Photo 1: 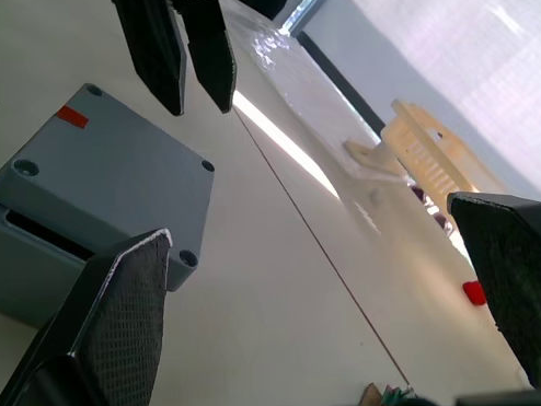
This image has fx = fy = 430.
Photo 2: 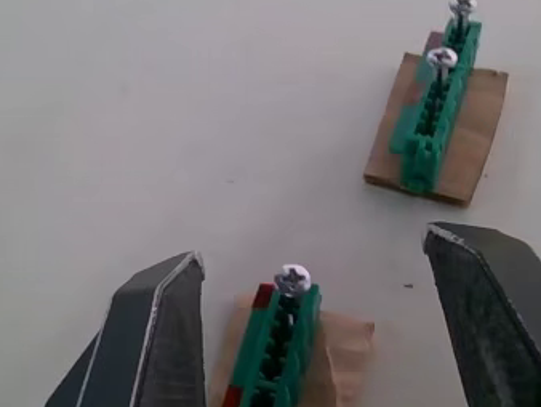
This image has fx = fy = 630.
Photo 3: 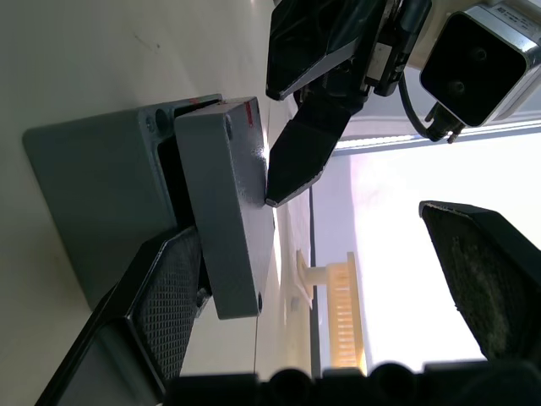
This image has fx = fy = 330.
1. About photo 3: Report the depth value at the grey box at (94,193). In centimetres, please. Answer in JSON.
{"answer_cm": 9}
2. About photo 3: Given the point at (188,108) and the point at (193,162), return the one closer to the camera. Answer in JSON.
{"answer": "point at (193,162)"}
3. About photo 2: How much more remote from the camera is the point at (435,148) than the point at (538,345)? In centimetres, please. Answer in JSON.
{"answer_cm": 7}
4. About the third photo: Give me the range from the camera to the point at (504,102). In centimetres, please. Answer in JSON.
{"answer_cm": 14}
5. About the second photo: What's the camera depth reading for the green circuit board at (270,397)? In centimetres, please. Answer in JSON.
{"answer_cm": 10}
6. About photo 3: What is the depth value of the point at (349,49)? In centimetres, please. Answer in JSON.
{"answer_cm": 10}
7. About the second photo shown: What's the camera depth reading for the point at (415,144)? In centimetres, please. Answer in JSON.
{"answer_cm": 13}
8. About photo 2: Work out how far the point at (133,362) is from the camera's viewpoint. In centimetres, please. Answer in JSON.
{"answer_cm": 7}
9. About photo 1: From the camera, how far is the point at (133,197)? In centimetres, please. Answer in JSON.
{"answer_cm": 14}
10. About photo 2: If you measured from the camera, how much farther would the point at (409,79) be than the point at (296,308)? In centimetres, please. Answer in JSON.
{"answer_cm": 4}
